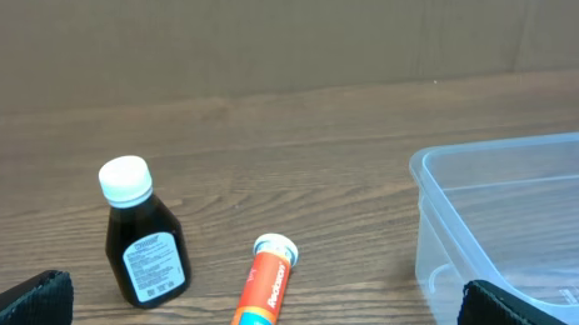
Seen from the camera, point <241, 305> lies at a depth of 26 centimetres.
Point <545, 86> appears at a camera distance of 58 centimetres.
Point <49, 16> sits 52 centimetres from the camera.
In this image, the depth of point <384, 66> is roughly 60 centimetres.
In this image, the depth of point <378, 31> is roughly 57 centimetres.
